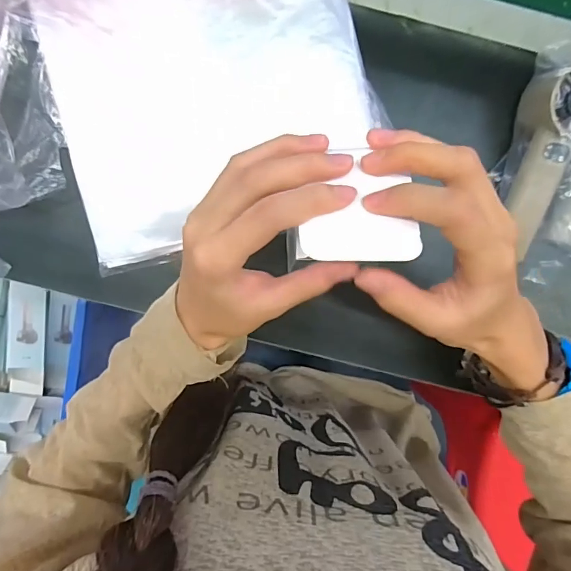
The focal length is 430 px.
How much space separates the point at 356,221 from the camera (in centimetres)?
21.1

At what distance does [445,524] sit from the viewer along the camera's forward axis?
9.95 inches

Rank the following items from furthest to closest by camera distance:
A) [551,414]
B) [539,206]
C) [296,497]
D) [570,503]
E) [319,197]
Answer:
1. [539,206]
2. [570,503]
3. [551,414]
4. [296,497]
5. [319,197]

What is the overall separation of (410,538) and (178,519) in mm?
129

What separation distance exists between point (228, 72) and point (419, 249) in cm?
24.9

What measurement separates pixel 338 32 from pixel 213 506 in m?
0.367

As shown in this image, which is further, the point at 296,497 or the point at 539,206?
the point at 539,206

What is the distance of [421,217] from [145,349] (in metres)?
0.191

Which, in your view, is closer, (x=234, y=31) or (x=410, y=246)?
(x=410, y=246)

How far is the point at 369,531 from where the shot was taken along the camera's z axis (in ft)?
0.779

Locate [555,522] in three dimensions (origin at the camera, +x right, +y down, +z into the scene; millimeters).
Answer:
(211, 186, 337)

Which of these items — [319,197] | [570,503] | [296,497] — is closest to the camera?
[319,197]

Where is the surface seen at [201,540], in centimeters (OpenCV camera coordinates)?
(-4.4, 13.3, 22.0)

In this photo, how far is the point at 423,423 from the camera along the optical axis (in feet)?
1.753

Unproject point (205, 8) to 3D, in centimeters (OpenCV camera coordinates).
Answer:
(-6.5, -22.3, 35.0)

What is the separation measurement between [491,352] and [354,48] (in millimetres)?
268

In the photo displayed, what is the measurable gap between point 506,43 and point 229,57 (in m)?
0.231

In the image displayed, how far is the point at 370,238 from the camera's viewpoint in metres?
0.209

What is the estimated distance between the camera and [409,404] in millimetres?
532

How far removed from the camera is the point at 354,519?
0.245m

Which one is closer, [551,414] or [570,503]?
[551,414]

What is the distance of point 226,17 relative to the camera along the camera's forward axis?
0.354 metres

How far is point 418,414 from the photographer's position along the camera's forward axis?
530mm
